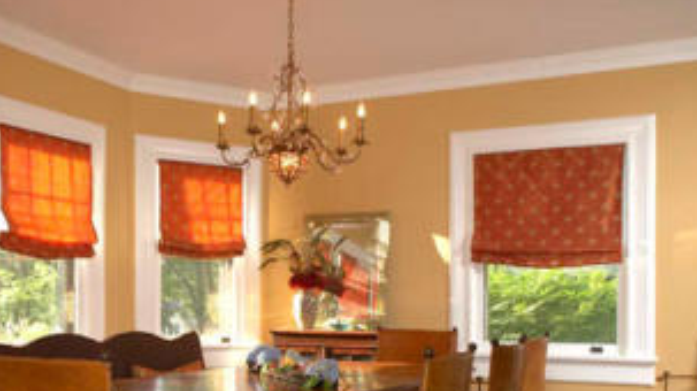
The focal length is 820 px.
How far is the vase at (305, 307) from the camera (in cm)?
627.7
